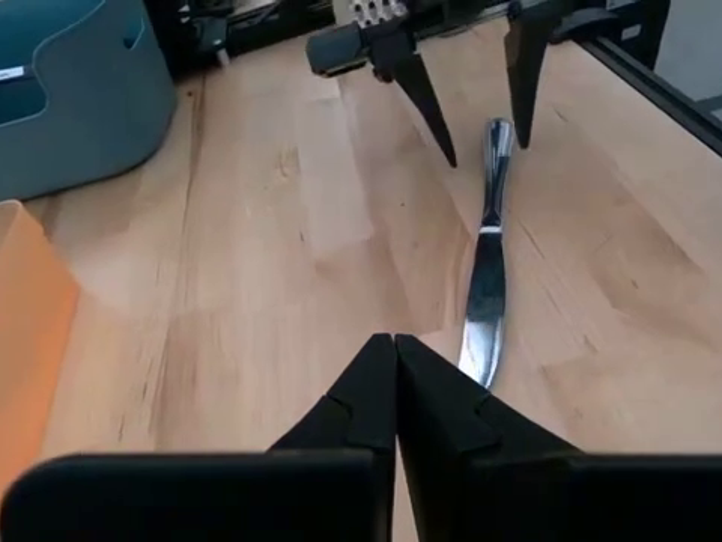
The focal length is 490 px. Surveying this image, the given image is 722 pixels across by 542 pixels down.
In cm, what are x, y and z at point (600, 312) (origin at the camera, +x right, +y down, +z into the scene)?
(11.6, 2.0, 23.7)

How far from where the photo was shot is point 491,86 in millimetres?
399

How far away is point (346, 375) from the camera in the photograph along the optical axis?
0.273 ft

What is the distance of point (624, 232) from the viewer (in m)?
0.267

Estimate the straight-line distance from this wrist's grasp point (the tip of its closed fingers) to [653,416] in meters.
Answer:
0.149

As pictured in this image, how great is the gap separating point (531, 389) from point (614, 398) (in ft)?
0.109

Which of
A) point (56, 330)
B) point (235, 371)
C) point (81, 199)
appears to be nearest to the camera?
point (235, 371)

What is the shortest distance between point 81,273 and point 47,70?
0.150m

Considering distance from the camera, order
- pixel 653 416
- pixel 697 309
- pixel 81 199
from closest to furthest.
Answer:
1. pixel 653 416
2. pixel 697 309
3. pixel 81 199

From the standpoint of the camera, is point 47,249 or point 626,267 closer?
point 626,267

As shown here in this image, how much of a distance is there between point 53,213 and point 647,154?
46.4 centimetres

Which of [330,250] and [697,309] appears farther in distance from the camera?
[330,250]

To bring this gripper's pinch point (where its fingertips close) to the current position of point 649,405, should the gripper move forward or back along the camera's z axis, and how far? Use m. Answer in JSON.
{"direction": "forward", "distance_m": 0.093}

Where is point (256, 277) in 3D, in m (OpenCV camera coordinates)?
(-0.067, 0.004, 0.308)

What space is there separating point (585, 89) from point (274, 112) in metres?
0.264

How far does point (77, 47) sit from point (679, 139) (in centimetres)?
42.2

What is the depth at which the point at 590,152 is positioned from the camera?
31.8cm

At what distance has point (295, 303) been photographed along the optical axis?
0.285 meters

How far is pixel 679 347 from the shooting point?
0.712 ft

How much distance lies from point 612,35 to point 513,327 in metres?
0.326

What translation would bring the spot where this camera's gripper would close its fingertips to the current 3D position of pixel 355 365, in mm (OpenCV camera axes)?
(-9, -3, -21)

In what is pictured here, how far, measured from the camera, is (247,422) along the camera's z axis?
0.783 feet

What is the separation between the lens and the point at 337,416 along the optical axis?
2.67 inches

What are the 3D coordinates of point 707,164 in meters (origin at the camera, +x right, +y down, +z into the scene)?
(0.202, -0.062, 0.287)

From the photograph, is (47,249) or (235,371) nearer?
(235,371)

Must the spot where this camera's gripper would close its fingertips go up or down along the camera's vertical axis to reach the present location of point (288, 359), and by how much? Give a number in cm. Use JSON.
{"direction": "down", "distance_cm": 2.7}

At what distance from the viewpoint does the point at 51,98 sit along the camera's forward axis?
0.363 metres
